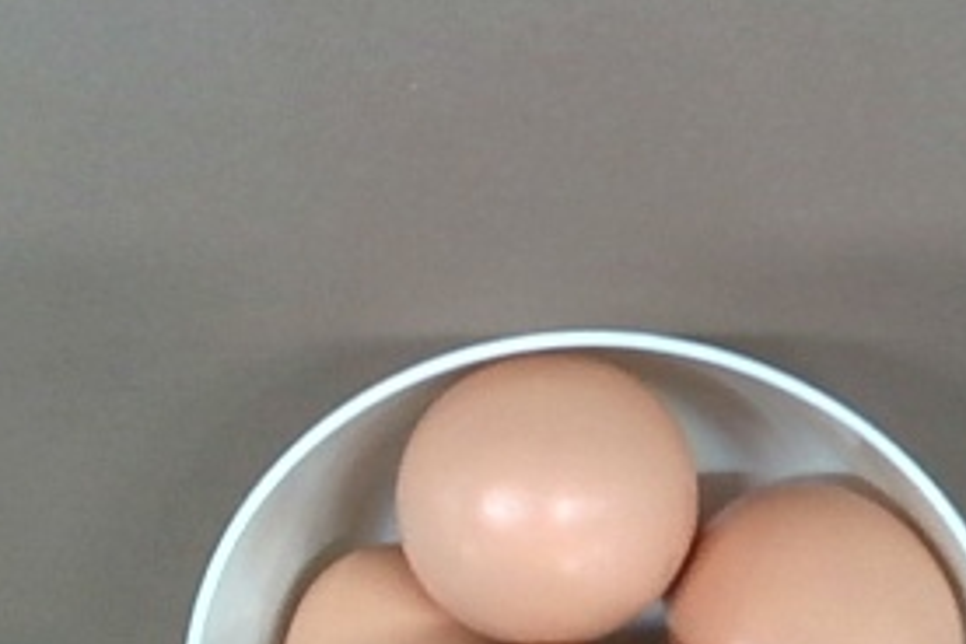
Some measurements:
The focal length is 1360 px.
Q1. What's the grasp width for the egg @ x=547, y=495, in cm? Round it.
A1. roughly 4 centimeters

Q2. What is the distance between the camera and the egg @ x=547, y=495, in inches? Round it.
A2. roughly 7 inches

